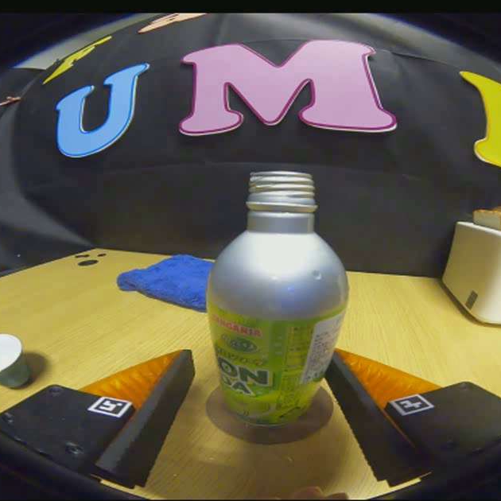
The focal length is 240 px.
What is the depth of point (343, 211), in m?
0.372
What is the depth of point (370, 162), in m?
0.307
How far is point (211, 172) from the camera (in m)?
0.382
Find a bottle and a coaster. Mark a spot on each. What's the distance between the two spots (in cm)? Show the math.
Bottle: at (278, 277), depth ≈ 8.2 cm
Coaster: at (297, 430), depth ≈ 12.6 cm
Offset in the image plane ≈ 11.9 cm
Depth offset = 12.6 - 8.2 = 4.4 cm
Straight-line distance = √(offset in the image plane² + depth offset²) = √(11.9² + 4.4²) = 12.7 cm
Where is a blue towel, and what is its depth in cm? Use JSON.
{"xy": [169, 281], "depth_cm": 31.6}
